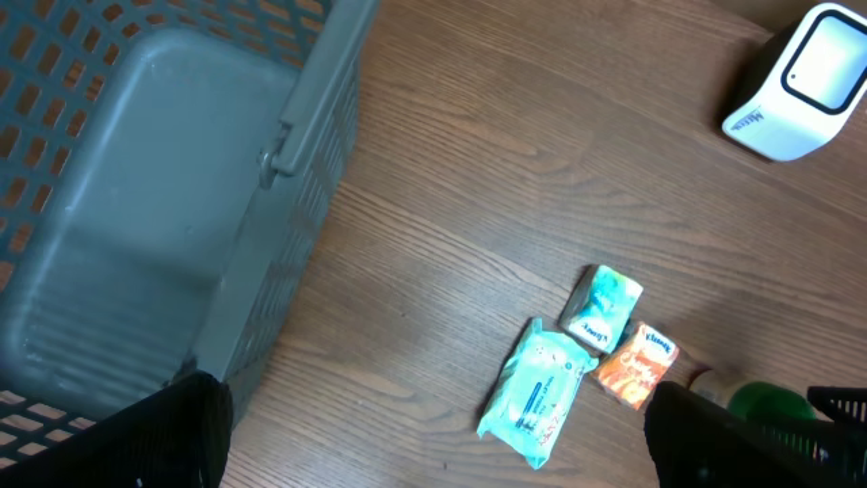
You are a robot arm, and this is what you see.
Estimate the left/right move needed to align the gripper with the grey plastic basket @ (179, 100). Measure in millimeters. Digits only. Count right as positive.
-250
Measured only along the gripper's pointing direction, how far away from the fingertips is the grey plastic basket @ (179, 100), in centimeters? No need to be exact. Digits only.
37
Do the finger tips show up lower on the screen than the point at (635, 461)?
no
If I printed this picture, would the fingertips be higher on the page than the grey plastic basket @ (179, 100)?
no
